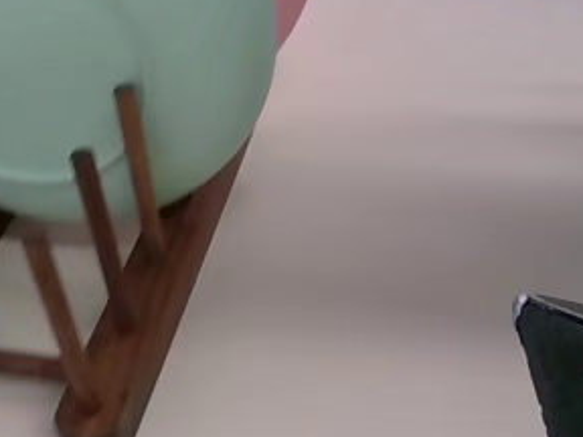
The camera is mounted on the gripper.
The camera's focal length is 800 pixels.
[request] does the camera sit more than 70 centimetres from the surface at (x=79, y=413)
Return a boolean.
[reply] False
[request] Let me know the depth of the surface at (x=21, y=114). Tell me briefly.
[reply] About 29.7 centimetres.
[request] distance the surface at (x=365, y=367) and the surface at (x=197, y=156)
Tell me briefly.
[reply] Best guess: 10.2 centimetres.
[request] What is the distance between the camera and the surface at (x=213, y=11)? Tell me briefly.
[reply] About 26.7 centimetres from the camera.
